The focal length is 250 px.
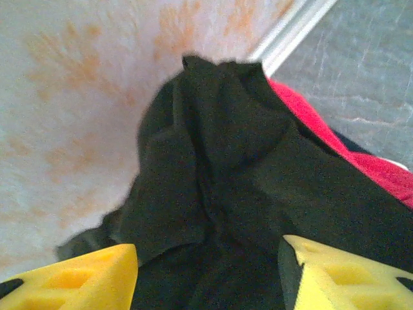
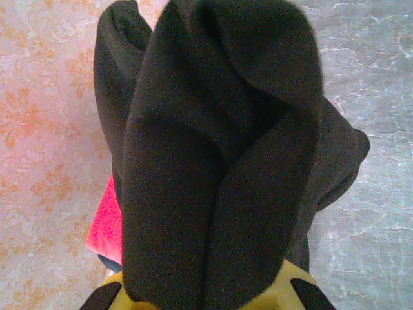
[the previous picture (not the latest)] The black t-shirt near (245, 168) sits 15.0 centimeters from the camera.
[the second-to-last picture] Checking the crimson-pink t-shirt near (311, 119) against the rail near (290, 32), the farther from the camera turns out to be the rail.
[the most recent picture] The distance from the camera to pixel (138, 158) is 5.8 centimeters.
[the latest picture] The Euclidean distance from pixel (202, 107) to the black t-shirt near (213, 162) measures 1.3 centimeters.
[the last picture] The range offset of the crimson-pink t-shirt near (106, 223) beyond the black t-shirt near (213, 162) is 19.9 centimeters.
